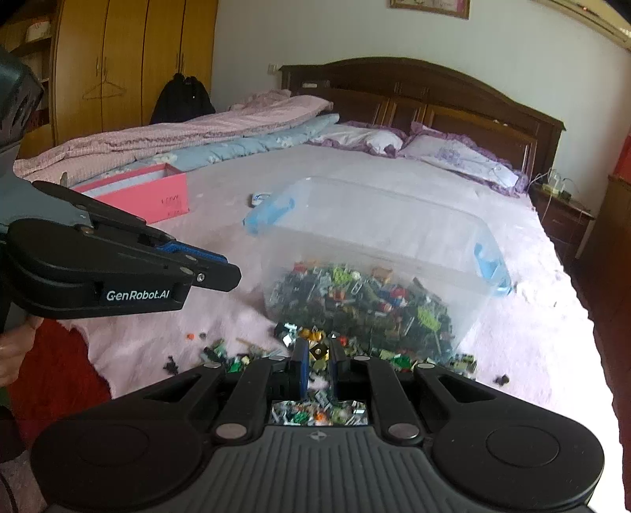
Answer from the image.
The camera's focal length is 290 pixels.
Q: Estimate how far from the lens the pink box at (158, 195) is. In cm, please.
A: 54.0 centimeters
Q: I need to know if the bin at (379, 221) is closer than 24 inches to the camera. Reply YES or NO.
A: YES
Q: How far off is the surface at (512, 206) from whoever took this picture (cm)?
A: 103.2 centimeters
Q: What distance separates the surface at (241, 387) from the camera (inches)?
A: 3.0 inches
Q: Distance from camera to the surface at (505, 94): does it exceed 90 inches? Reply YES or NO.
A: NO
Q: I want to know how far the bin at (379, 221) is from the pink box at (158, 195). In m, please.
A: 0.453 meters
